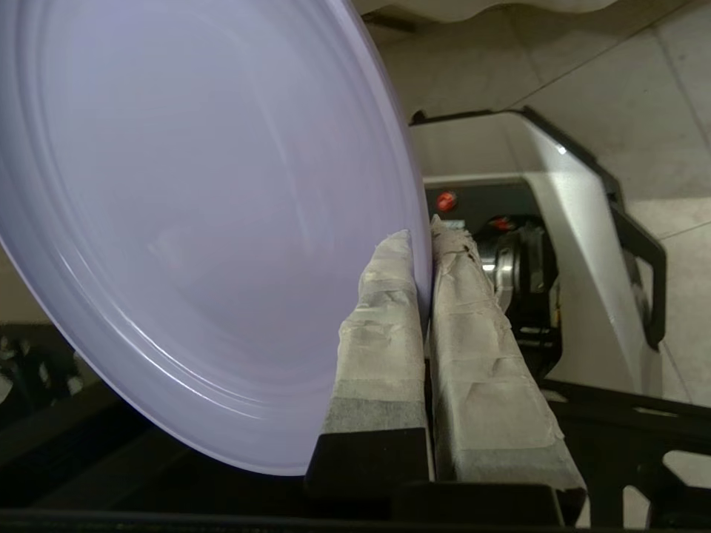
Relative to the camera, the surface at (458, 97) sits at a depth of 91.9 cm.
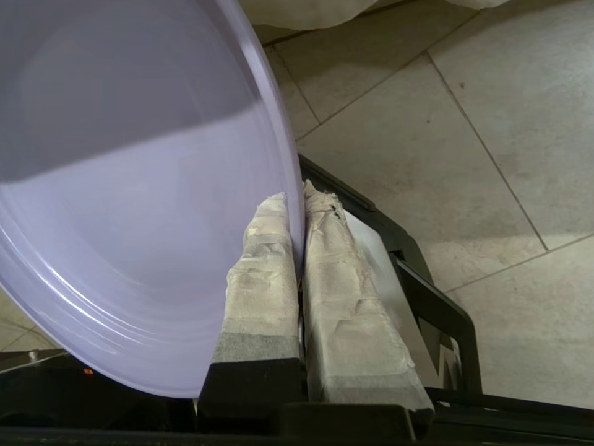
Relative to the camera, the surface at (416, 96) sits at a depth of 60.0 cm.
